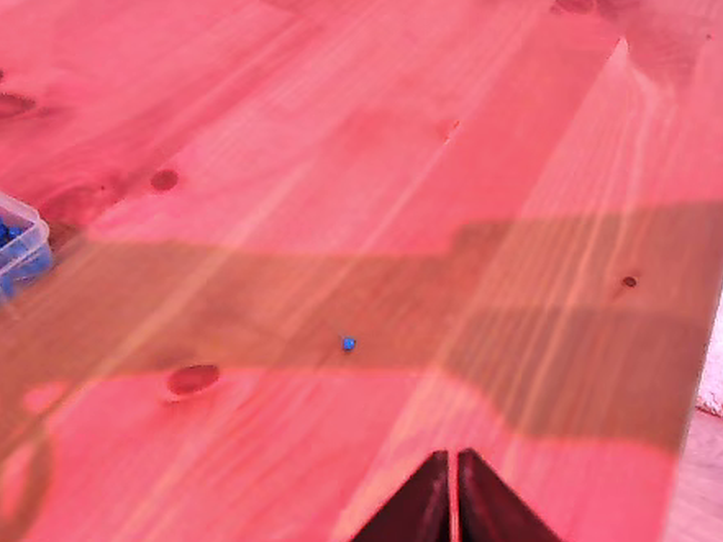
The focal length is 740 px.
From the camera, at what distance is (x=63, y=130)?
329 mm

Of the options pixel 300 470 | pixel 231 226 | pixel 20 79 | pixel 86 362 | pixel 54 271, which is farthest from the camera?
pixel 20 79

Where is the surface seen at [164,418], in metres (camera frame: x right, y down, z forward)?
(-0.059, 0.045, 0.230)

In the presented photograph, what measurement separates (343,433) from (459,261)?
0.09m

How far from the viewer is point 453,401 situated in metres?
0.24

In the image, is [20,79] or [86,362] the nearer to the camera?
[86,362]

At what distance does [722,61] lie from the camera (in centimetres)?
41.4

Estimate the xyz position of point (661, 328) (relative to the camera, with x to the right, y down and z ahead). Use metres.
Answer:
(0.111, 0.021, 0.265)

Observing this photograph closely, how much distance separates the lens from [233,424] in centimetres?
22.9

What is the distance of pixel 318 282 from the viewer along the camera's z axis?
0.27 m

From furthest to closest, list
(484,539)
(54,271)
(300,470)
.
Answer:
(54,271)
(300,470)
(484,539)

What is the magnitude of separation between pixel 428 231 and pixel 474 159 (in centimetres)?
5.6

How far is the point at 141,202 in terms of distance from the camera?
30.0 cm

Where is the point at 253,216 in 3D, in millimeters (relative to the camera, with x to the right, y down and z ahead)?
(-42, -21, 297)

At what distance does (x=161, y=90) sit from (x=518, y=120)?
0.17 metres

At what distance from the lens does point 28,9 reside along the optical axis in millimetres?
400

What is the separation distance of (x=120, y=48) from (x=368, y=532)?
1.100ft

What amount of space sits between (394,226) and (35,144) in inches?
5.96

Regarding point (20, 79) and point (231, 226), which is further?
point (20, 79)

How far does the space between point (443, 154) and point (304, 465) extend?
6.63 inches

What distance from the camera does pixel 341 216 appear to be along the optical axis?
0.985 feet

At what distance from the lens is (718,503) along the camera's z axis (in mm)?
920

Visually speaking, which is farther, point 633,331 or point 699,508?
point 699,508
